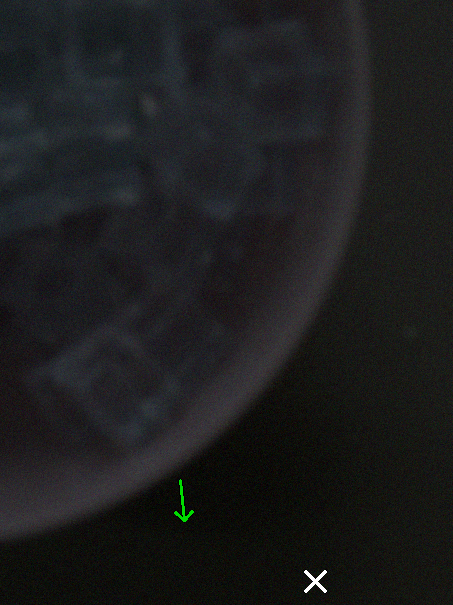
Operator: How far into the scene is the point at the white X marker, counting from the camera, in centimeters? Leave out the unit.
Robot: 33.2
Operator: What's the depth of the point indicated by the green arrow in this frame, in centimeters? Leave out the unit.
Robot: 33.4
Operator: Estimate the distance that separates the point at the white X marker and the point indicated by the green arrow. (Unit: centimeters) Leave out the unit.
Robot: 4.7
